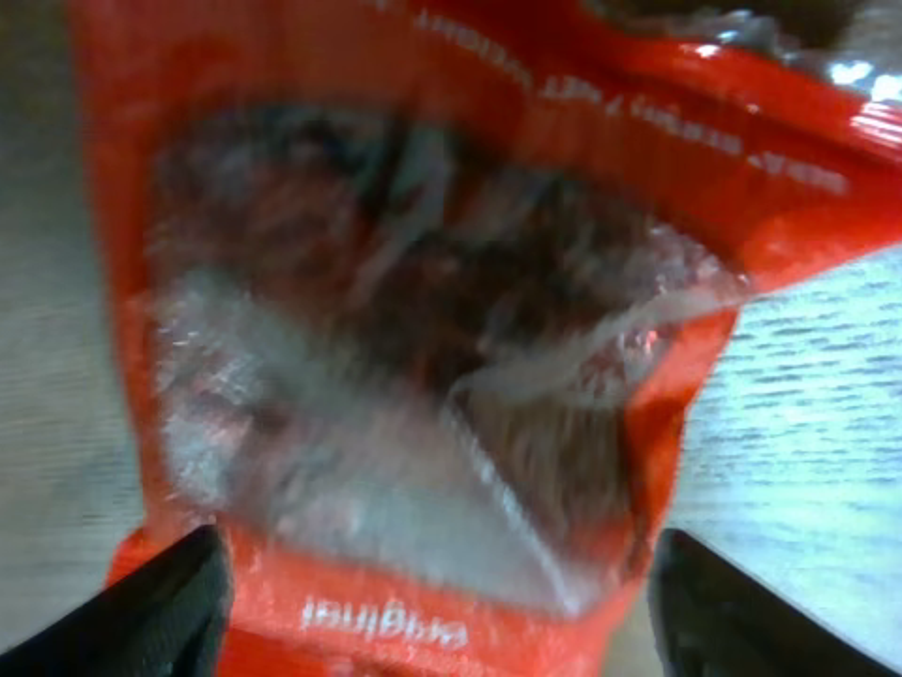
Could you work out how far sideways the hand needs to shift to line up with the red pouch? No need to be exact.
2 in right
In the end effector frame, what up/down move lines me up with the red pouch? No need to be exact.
2 in up
